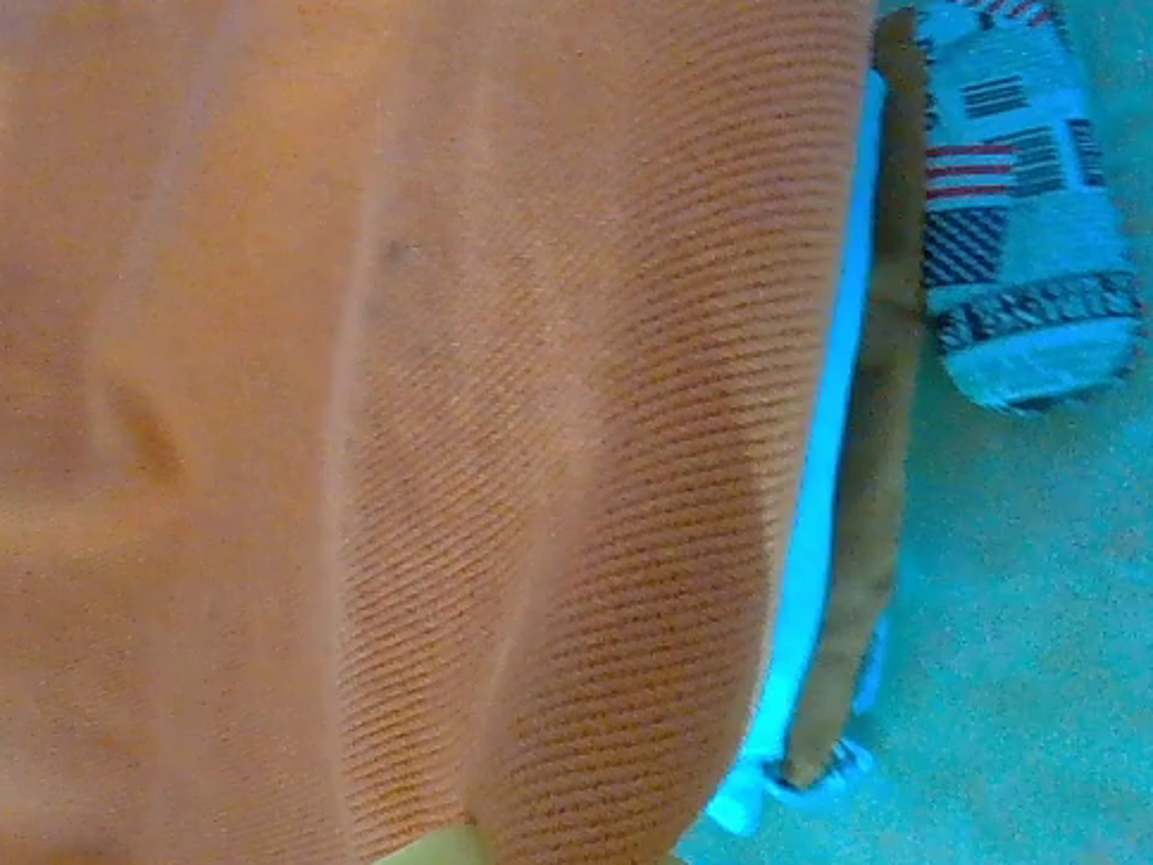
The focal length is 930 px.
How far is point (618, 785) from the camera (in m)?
0.076
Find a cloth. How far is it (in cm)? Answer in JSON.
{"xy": [1035, 303], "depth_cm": 29.2}
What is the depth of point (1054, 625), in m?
0.298
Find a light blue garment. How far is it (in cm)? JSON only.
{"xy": [806, 570], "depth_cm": 29.5}
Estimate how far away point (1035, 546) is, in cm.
30.7
